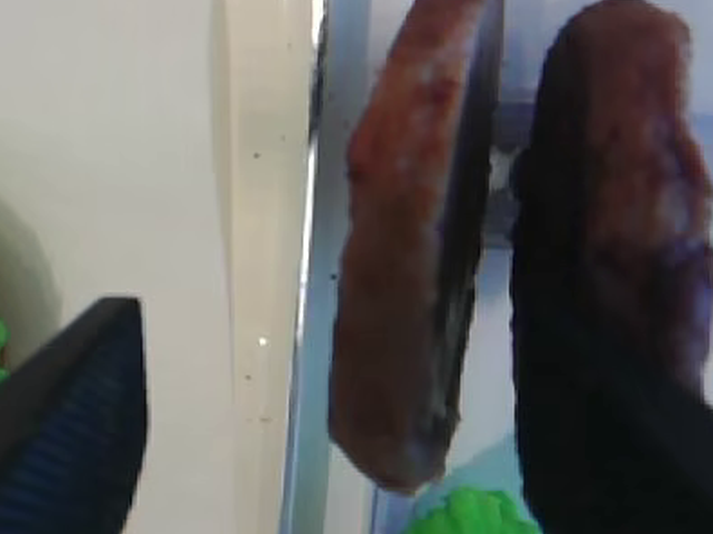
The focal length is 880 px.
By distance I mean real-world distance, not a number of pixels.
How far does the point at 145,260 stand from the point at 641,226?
14.0 centimetres

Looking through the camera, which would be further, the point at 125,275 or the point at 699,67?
the point at 125,275

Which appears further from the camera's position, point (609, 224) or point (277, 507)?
point (277, 507)

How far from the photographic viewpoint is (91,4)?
0.640ft

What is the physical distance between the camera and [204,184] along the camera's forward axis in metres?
0.211

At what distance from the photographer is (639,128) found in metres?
0.119

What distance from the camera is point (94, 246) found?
0.220 m

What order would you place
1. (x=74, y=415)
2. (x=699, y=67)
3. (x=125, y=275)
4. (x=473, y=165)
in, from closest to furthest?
(x=74, y=415) < (x=473, y=165) < (x=699, y=67) < (x=125, y=275)

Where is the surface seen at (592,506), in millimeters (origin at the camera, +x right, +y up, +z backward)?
(25, -25, -98)

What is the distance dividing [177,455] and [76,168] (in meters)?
0.083

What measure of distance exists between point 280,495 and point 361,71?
0.119 metres

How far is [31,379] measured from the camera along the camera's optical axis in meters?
0.094

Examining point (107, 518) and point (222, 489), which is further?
point (222, 489)

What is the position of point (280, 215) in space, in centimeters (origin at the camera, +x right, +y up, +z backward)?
(-1.8, 1.2, -21.3)

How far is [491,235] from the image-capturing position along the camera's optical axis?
210 millimetres

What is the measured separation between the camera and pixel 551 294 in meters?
0.129

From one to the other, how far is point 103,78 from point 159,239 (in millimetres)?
42

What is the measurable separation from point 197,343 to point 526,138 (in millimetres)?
98

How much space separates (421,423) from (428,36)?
54mm

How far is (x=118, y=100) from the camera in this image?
0.204 m

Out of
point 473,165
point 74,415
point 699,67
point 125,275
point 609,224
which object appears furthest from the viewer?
point 125,275

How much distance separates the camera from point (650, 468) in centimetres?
8.2

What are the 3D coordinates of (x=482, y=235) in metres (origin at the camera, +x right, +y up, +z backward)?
(0.030, 0.008, -0.210)
